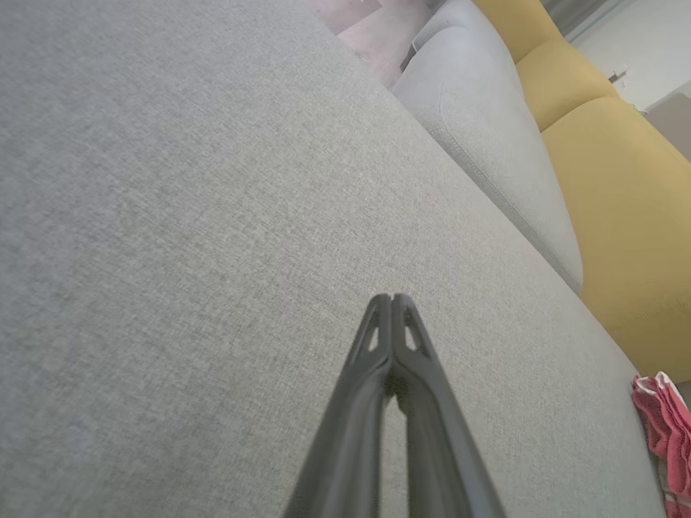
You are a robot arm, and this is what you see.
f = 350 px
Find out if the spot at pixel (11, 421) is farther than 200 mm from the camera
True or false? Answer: False.
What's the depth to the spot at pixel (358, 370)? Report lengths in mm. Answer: Approx. 74 mm.
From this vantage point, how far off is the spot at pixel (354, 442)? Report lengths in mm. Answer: Approx. 60 mm.
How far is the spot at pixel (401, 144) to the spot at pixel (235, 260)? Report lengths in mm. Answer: Approx. 214 mm.
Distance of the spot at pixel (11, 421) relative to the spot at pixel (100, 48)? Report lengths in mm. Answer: Approx. 161 mm.
